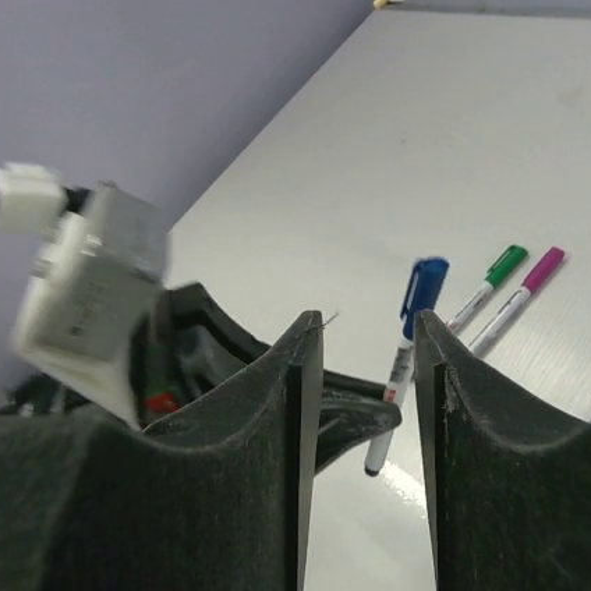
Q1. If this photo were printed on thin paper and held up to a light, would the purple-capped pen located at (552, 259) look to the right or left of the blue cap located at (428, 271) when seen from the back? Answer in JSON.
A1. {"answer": "left"}

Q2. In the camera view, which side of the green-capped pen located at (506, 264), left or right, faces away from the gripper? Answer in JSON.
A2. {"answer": "right"}

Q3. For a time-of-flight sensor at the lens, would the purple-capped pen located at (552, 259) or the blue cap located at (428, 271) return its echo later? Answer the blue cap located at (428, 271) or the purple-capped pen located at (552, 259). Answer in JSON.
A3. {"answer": "the purple-capped pen"}

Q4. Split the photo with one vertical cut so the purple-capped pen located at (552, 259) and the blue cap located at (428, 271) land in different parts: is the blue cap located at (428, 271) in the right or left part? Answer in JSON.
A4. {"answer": "left"}

